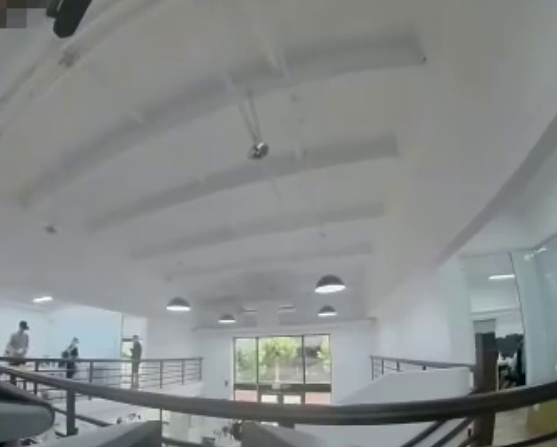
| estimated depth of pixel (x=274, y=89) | 102.0in |
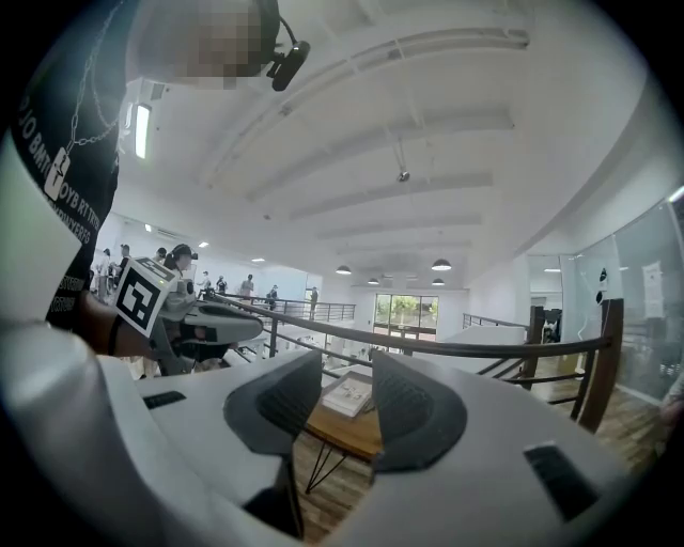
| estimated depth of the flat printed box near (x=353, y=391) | 29.7in |
